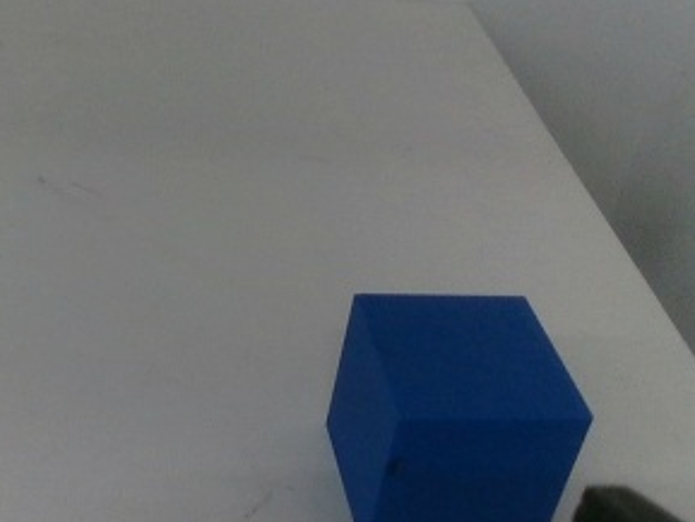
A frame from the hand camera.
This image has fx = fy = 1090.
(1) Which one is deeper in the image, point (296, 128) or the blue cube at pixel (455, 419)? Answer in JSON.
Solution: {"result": "point (296, 128)"}
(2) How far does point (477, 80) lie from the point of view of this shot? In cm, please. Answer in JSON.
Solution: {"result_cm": 58.3}
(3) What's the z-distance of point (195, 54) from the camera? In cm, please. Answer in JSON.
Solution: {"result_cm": 54.7}
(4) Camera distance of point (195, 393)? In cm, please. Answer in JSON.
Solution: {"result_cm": 34.4}
